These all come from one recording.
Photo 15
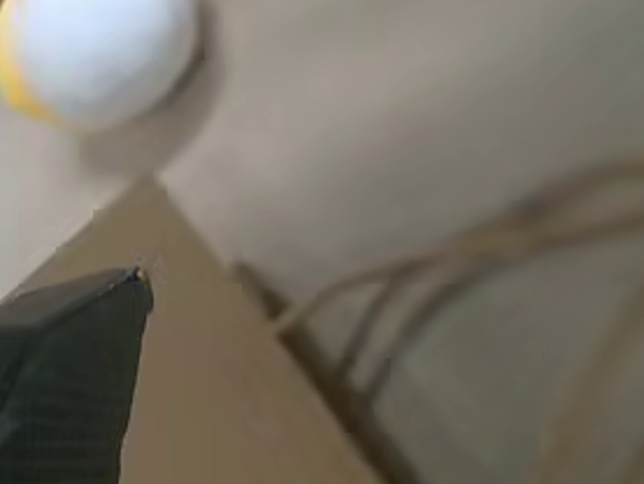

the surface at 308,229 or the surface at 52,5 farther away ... The surface at 52,5.
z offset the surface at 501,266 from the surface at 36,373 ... 12.6 centimetres.
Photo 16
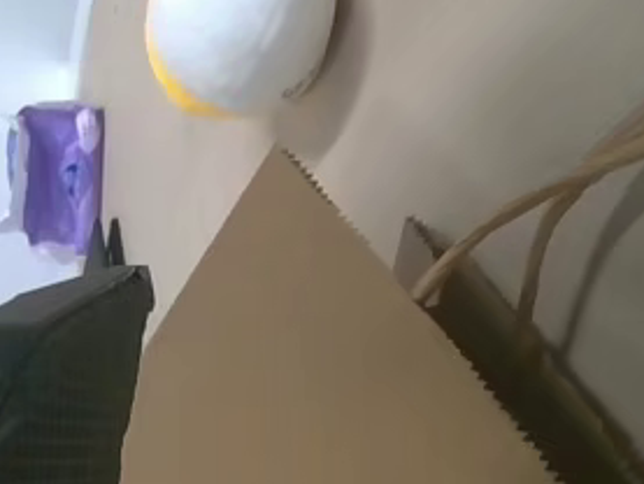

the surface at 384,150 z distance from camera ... 26.6 centimetres.
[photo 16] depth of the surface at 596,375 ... 17.0 centimetres.
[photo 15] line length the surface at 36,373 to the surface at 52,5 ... 24.5 centimetres.
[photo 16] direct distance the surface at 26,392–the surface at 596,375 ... 12.5 centimetres.
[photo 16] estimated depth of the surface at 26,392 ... 7.1 centimetres.
